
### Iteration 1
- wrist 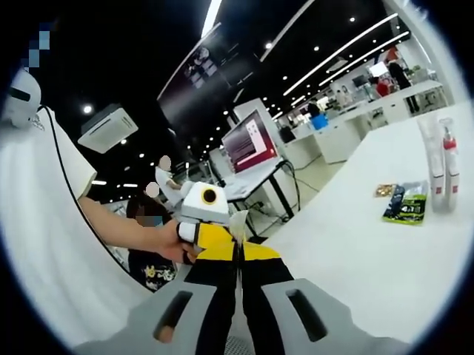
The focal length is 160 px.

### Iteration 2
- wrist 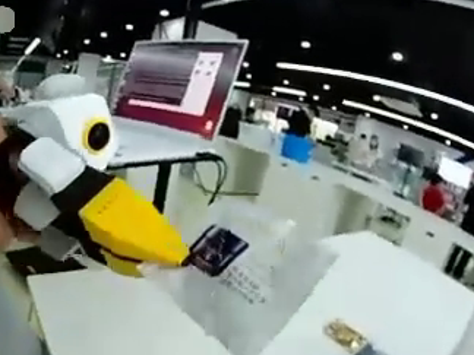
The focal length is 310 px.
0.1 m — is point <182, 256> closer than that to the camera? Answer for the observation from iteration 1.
no

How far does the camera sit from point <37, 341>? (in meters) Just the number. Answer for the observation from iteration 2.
0.238

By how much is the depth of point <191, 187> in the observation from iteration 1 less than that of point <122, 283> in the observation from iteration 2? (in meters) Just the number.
0.139

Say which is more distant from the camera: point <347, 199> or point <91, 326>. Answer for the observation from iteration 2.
point <347, 199>

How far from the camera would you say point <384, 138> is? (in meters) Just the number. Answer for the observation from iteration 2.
5.566

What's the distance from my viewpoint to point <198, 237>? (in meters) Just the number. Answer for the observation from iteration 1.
0.155

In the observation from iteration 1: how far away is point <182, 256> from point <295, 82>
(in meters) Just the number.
5.840

